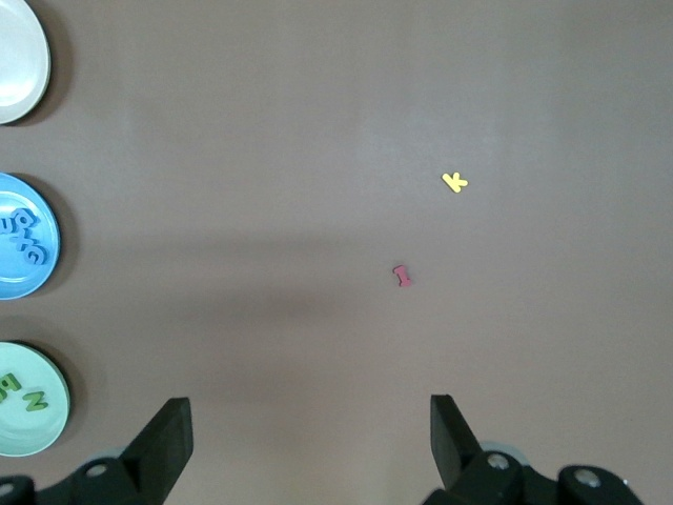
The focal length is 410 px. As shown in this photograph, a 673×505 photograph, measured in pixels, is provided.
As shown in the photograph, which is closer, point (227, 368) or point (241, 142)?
point (241, 142)

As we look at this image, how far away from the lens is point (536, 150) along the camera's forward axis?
580 millimetres

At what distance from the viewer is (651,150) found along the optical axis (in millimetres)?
570

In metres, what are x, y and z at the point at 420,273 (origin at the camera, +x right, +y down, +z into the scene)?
(0.123, 0.029, 0.618)

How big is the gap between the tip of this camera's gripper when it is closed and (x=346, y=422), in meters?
0.54

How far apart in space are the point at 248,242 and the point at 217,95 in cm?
22.2

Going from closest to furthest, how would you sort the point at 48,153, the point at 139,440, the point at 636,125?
the point at 139,440 → the point at 636,125 → the point at 48,153

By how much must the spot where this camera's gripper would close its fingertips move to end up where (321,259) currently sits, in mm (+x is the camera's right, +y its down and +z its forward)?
(-16, -52, 461)

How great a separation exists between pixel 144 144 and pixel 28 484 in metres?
0.60

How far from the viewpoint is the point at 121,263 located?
25.39 inches

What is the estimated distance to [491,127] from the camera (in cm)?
57.9

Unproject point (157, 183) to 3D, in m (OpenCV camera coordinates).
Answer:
(-0.278, -0.108, 0.621)

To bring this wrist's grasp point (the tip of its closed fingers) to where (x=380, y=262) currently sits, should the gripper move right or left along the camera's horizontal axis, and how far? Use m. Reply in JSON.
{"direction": "right", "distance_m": 0.074}

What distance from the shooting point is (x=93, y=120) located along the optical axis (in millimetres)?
612

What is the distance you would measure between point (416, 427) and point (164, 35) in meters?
0.71

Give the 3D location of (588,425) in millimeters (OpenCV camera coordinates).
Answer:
(395, 271, 638)

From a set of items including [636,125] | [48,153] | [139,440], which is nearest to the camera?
[139,440]

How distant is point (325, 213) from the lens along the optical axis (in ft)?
2.01

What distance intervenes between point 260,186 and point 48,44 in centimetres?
37.5

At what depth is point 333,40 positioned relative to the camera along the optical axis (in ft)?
1.88

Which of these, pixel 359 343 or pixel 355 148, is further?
pixel 359 343

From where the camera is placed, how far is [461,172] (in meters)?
0.59

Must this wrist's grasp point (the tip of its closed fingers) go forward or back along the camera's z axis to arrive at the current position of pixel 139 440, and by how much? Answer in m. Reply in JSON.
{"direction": "back", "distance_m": 0.046}

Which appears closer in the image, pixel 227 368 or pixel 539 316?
pixel 539 316

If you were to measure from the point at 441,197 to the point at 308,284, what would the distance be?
23.9 cm

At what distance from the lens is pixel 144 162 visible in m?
0.62

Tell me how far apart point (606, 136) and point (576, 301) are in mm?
242
